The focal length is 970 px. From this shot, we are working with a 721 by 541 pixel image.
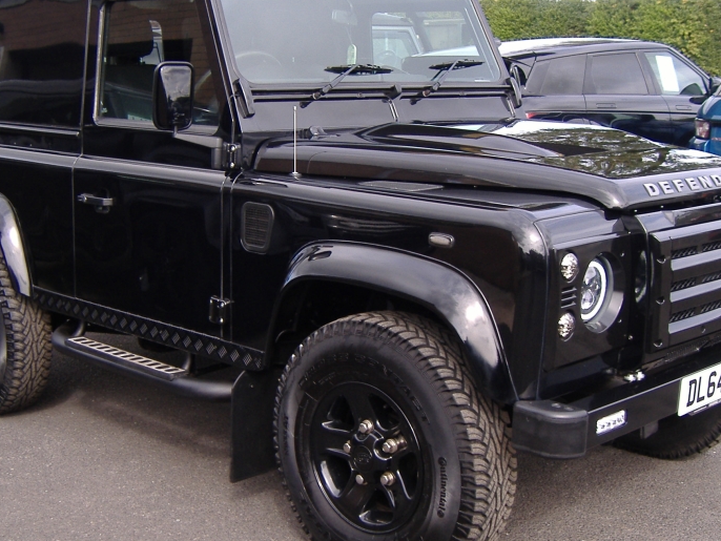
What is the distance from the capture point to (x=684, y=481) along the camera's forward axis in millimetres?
3985

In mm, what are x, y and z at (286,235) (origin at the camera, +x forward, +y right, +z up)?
(3337, -255, 119)

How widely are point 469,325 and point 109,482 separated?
1.97m

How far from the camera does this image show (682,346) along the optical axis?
311 centimetres

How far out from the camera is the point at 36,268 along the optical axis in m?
4.40

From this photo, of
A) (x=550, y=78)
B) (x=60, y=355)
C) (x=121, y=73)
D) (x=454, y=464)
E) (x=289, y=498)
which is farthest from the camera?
(x=550, y=78)

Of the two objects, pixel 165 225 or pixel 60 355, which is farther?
pixel 60 355

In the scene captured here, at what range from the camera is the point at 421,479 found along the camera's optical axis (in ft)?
9.68

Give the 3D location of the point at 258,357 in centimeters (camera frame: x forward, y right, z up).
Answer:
(350, -37, -31)

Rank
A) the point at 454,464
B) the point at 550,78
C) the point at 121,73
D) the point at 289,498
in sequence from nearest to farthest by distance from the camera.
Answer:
the point at 454,464, the point at 289,498, the point at 121,73, the point at 550,78

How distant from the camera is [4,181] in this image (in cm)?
450

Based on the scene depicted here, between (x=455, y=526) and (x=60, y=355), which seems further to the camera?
(x=60, y=355)

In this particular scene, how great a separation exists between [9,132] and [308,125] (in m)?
1.65

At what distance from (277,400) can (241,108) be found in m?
1.08

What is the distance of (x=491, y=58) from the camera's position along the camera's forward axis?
4.52 m

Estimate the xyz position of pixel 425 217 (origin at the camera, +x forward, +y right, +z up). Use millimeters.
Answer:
(2940, 195, 159)

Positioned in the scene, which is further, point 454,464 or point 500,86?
point 500,86

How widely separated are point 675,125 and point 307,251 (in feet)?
22.8

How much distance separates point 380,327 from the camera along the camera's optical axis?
2.99 metres

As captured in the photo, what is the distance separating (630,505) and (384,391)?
136cm

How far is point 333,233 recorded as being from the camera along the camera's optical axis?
3181 millimetres

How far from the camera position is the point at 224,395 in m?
3.60

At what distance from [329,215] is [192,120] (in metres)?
0.85
